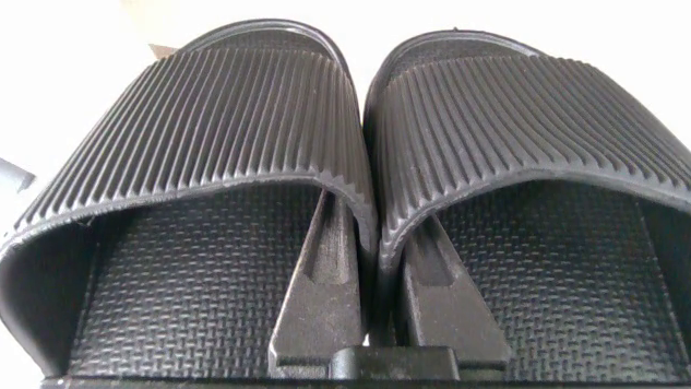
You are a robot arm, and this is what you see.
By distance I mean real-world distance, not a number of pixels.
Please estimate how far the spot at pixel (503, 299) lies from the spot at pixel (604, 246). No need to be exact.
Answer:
2 inches.
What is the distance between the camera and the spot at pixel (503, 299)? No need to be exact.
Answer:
5 inches.
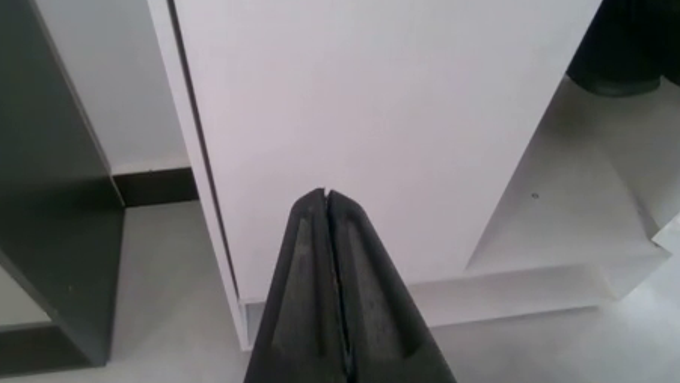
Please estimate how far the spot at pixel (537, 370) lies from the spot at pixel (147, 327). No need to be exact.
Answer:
20 inches.
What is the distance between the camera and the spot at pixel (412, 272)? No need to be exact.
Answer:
21 inches.
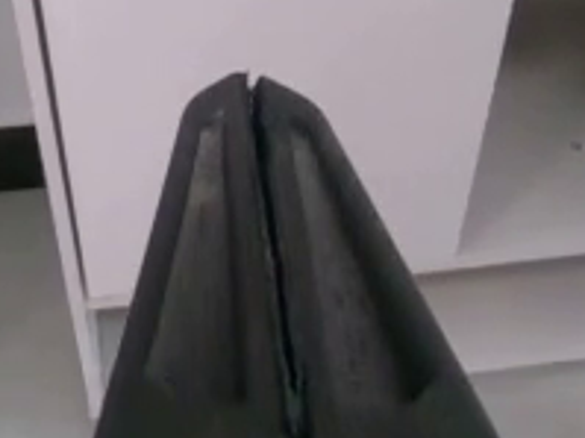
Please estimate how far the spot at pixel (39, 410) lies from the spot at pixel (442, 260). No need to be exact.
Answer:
13 inches.
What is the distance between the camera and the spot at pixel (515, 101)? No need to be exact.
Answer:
30 inches.
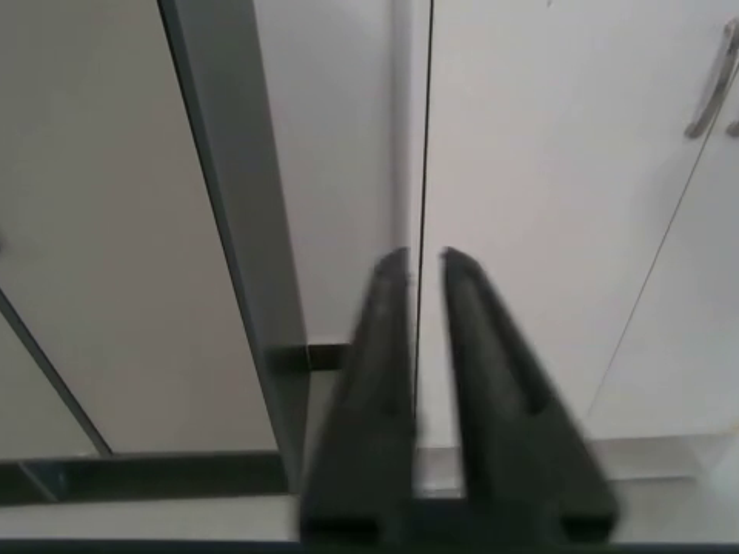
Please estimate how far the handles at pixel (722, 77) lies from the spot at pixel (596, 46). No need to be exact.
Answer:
4 inches.
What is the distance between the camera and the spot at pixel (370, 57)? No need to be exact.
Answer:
23 inches.
